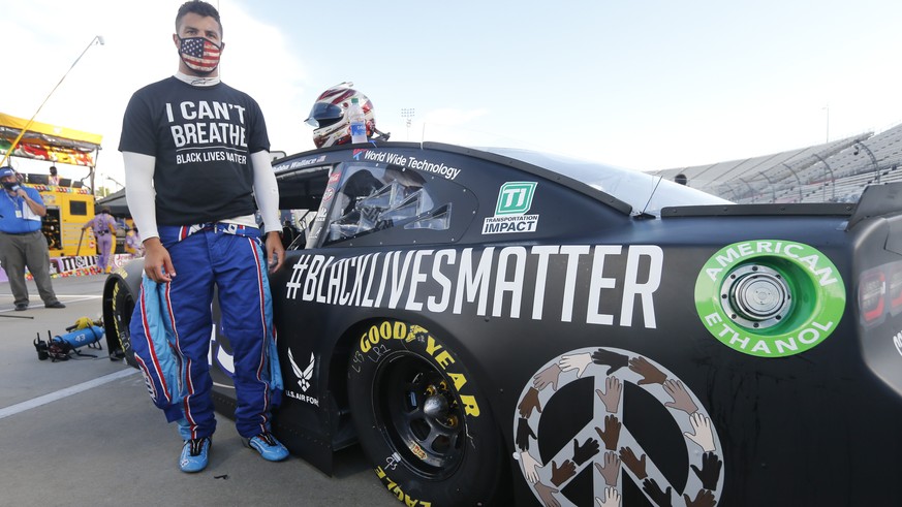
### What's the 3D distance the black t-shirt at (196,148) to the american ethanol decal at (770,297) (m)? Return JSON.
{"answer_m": 1.97}

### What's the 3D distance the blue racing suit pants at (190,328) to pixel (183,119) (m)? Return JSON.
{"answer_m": 0.79}

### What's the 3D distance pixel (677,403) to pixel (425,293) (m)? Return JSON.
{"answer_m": 0.75}

